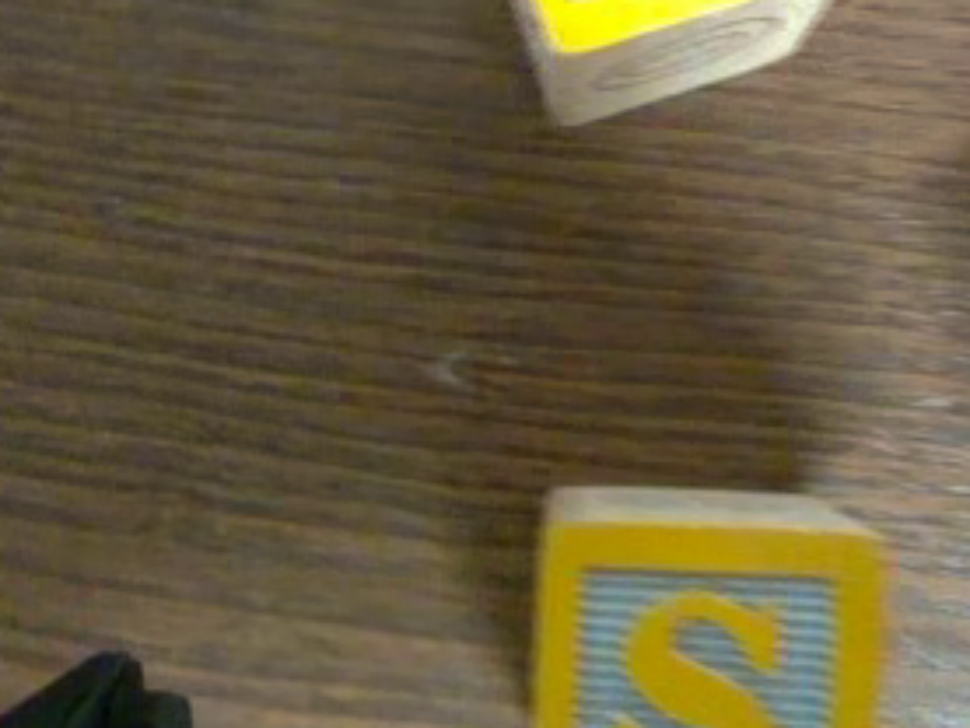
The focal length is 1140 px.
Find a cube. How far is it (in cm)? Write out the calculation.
Location: (709, 586)
Opposite edges: (540, 673), (873, 684)
Size in pixels = sqrt((873 - 540)^2 + (684 - 673)^2) = 333 px
Actual size ≈ 2.9 cm
Distance = focal length * actual size / size in pixels = 1140 * 2.9 / 333 = 9.9 cm
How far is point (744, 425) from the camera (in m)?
0.13
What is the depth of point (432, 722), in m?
0.13
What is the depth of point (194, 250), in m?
0.13
